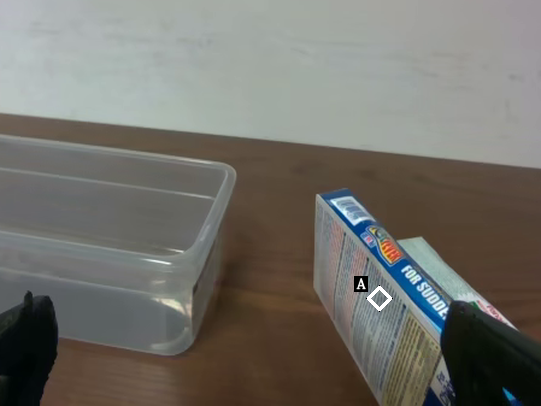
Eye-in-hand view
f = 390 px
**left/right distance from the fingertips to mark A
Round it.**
From here, 8cm right.

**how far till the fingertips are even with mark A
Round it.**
11cm from the fingertips.

